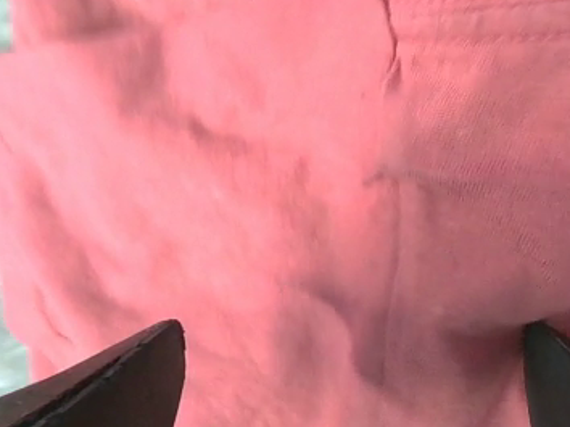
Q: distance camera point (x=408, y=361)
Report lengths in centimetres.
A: 15 centimetres, roughly.
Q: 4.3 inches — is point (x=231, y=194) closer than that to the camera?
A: No.
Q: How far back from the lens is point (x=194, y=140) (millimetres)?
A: 175 millimetres.
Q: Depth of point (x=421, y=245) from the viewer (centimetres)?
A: Its depth is about 14 centimetres.
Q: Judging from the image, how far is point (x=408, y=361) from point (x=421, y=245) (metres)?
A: Approximately 0.03 metres.
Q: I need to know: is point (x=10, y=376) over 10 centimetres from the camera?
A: Yes.
